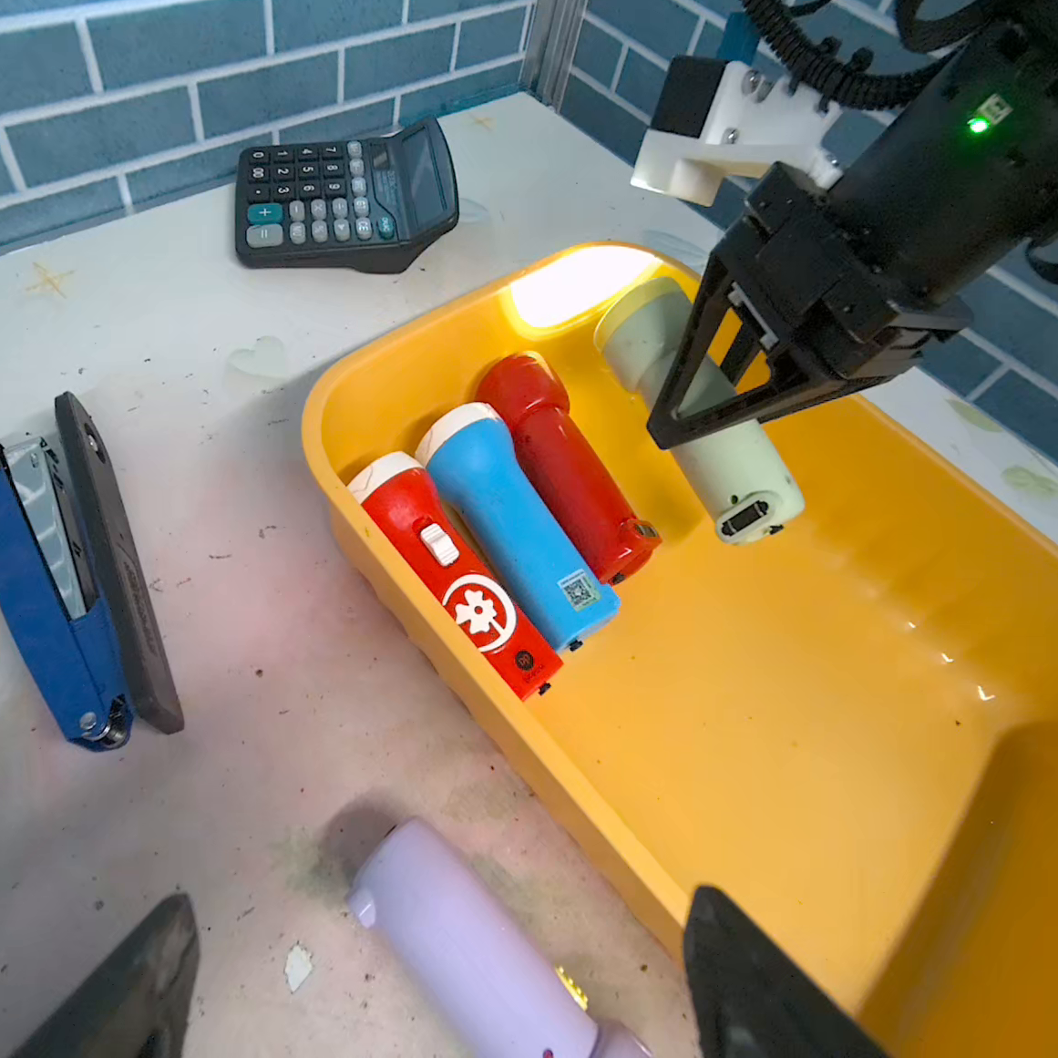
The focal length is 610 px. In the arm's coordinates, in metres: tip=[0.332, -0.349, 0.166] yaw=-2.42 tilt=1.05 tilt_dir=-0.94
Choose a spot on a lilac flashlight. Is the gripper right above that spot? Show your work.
Lilac flashlight: at (467, 941)
Going straight down, the gripper lands at: (372, 944)
Gap right in the picture ≈ 0.028 m
Gap up in the picture ≈ 0.000 m
Picture right, in the arm's axes = (cos(yaw), sin(yaw)) = (cos(-2.42), sin(-2.42)) = (-0.751, -0.661)
Picture up, in the arm's axes = (-sin(yaw), cos(yaw)) = (0.661, -0.751)
Move = gap right * picture right + gap up * picture up = 0.028 * (-0.751, -0.661) + 0.000 * (0.661, -0.751) = (-0.021, -0.019) m
Target = tip + move = (0.332, -0.349) + (-0.021, -0.019) = (0.311, -0.368) m
Length of the move = sqrt((-0.021)^2 + (-0.019)^2) = 0.028 m
Lined up (within 0.02 m)? 0.028 >= 0.02, so no
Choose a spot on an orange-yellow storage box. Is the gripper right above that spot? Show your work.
Orange-yellow storage box: at (817, 723)
Going straight down, the gripper lands at: (372, 944)
Gap right in the picture ≈ 0.204 m
Gap up in the picture ≈ 0.083 m
Picture right, in the arm's axes = (cos(yaw), sin(yaw)) = (cos(-2.42), sin(-2.42)) = (-0.751, -0.661)
Picture up, in the arm's axes = (-sin(yaw), cos(yaw)) = (0.661, -0.751)
Move = gap right * picture right + gap up * picture up = 0.204 * (-0.751, -0.661) + 0.083 * (0.661, -0.751) = (-0.098, -0.197) m
Target = tip + move = (0.332, -0.349) + (-0.098, -0.197) = (0.234, -0.546) m
Length of the move = sqrt((-0.098)^2 + (-0.197)^2) = 0.220 m
Lined up (within 0.02 m)? 0.220 >= 0.02, so no
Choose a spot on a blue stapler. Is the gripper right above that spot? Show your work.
Blue stapler: at (61, 563)
Going straight down, the gripper lands at: (372, 944)
Gap right in the picture ≈ -0.135 m
Gap up in the picture ≈ 0.122 m
Picture right, in the arm's axes = (cos(yaw), sin(yaw)) = (cos(-2.42), sin(-2.42)) = (-0.751, -0.661)
Picture up, in the arm's axes = (-sin(yaw), cos(yaw)) = (0.661, -0.751)
Move = gap right * picture right + gap up * picture up = -0.135 * (-0.751, -0.661) + 0.122 * (0.661, -0.751) = (0.182, -0.002) m
Target = tip + move = (0.332, -0.349) + (0.182, -0.002) = (0.514, -0.351) m
Length of the move = sqrt(0.182^2 + (-0.002)^2) = 0.182 m
Lined up (within 0.02 m)? 0.182 >= 0.02, so no
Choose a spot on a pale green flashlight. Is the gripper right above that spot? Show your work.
Pale green flashlight: at (722, 458)
Going straight down, the gripper lands at: (372, 944)
Gap right in the picture ≈ 0.143 m
Gap up in the picture ≈ 0.174 m
Picture right, in the arm's axes = (cos(yaw), sin(yaw)) = (cos(-2.42), sin(-2.42)) = (-0.751, -0.661)
Picture up, in the arm's axes = (-sin(yaw), cos(yaw)) = (0.661, -0.751)
Move = gap right * picture right + gap up * picture up = 0.143 * (-0.751, -0.661) + 0.174 * (0.661, -0.751) = (0.008, -0.225) m
Target = tip + move = (0.332, -0.349) + (0.008, -0.225) = (0.340, -0.574) m
Length of the move = sqrt(0.008^2 + (-0.225)^2) = 0.225 m
Lined up (within 0.02 m)? 0.225 >= 0.02, so no
